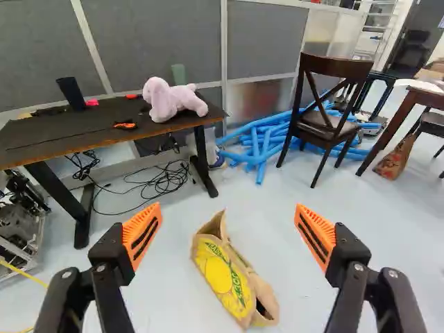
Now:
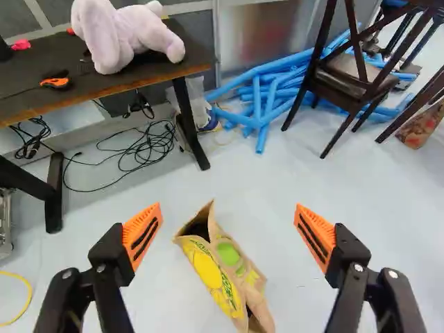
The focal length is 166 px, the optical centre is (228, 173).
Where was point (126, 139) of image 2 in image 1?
[148, 174]
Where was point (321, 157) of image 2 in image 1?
[311, 186]
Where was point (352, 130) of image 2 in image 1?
[335, 166]
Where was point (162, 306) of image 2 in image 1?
[175, 315]
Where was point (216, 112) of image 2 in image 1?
[223, 153]
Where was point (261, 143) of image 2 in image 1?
[260, 176]
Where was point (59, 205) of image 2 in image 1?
[88, 225]
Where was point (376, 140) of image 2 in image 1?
[356, 174]
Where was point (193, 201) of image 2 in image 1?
[203, 222]
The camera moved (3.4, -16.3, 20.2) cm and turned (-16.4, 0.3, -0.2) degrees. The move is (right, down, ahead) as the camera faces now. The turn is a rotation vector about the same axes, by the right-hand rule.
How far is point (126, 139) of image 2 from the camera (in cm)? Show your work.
Same point in image 1: (148, 174)
Lens distortion: small
Without the rotation = (148, 174) rotated by (16.4, -0.3, 0.2) degrees = (144, 125)
Disparity in x = 144 - 126 = 18 px
Pixels from centre = 144 - 228 = -84 px
Depth = (focal length * move right - pixels from centre * move ahead) / disparity = (166 * 3.4 - (-84) * 20.2) / 18 = (564.4 - (-1696.8)) / 18 = 2261.2 / 18 = 125.6 cm
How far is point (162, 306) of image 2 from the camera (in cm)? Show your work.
Same point in image 1: (175, 315)
Lens distortion: small
Without the rotation = (175, 315) rotated by (16.4, -0.3, 0.2) degrees = (183, 247)
Disparity in y = 247 - 306 = -59 px
Pixels from centre = 247 - 173 = 74 px
Depth = (focal length * move down - pixels from centre * move ahead) / disparity = (166 * (-16.3) - 74 * 20.2) / (-59) = (-2705.8 - 1494.8) / (-59) = -4200.6 / (-59) = 71.2 cm
